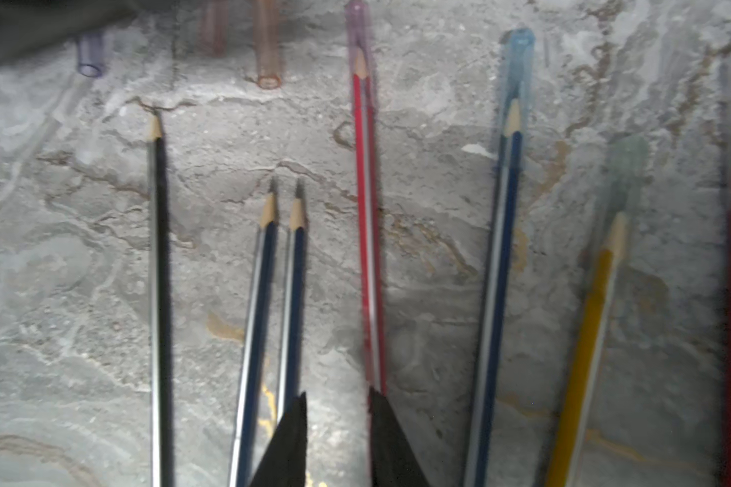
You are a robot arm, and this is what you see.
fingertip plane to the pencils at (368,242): 49 millimeters
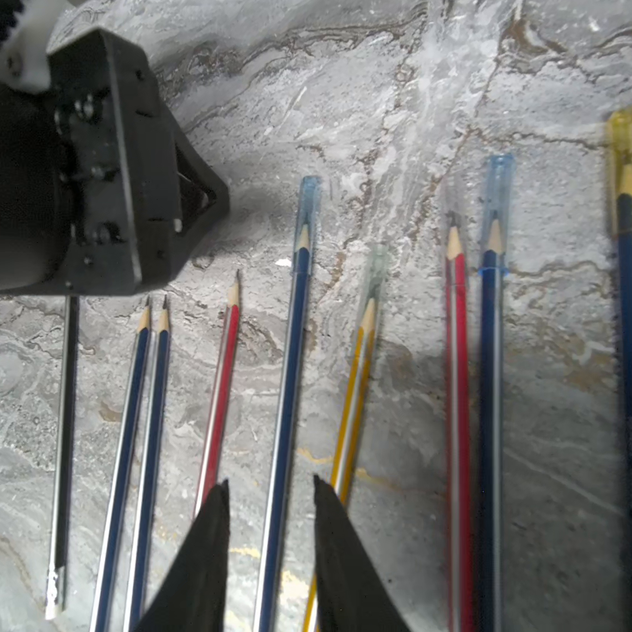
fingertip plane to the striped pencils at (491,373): 47 millimeters
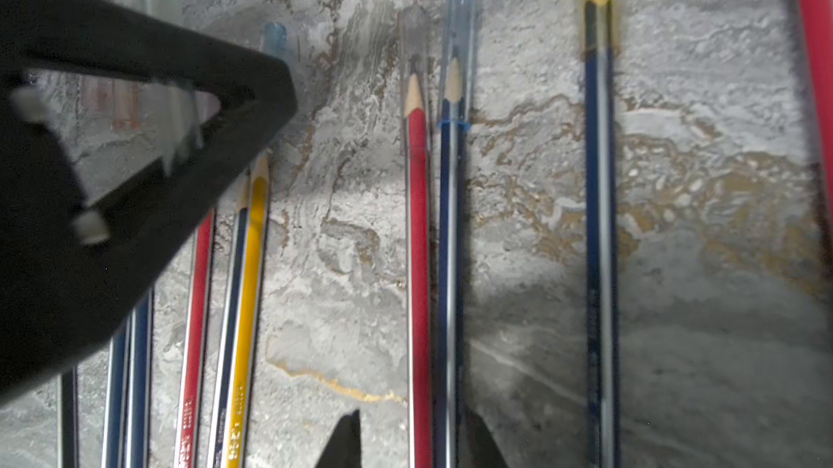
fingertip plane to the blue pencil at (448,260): 42 millimeters
